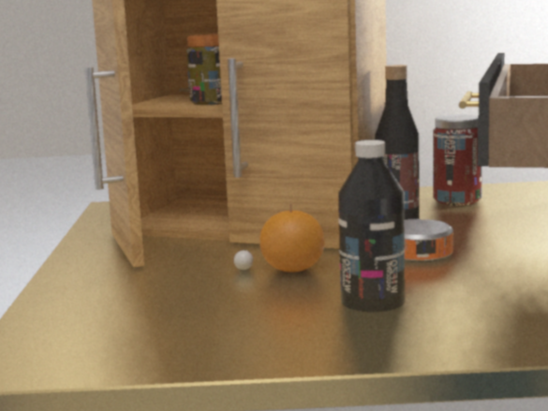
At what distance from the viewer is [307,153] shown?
3.671 ft

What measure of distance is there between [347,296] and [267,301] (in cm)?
9.1

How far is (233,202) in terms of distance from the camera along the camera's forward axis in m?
1.17

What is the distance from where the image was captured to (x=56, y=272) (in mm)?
1090

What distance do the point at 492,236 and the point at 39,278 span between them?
1.953 ft

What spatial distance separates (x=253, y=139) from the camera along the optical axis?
44.87 inches

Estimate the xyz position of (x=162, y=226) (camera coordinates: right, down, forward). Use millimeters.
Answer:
(-162, 30, 1254)

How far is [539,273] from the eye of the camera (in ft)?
3.32

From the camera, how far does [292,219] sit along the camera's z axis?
40.54 inches

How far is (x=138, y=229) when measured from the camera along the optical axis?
1085 mm

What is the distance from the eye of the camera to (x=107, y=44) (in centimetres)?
108.9

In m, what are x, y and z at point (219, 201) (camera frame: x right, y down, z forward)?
(-0.087, -0.006, 1.390)

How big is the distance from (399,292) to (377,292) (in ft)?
0.09

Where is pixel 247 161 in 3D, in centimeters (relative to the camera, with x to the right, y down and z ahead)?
(-3.5, -5.9, 115.0)

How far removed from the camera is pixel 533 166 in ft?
3.11

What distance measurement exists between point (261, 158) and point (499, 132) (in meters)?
0.33

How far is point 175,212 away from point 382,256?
19.90 inches
